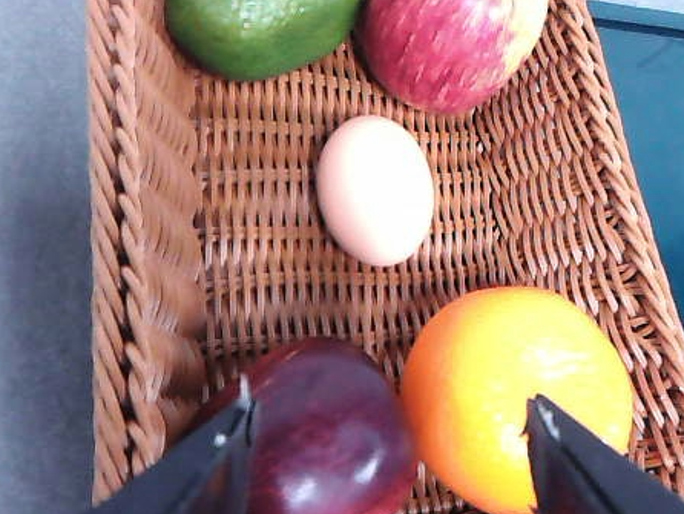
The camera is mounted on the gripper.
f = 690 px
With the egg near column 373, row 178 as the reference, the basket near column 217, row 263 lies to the left in the picture.
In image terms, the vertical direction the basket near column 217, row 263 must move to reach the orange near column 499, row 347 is down.
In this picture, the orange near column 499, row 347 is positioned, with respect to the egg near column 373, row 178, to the right.
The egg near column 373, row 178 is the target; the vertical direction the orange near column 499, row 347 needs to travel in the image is up.
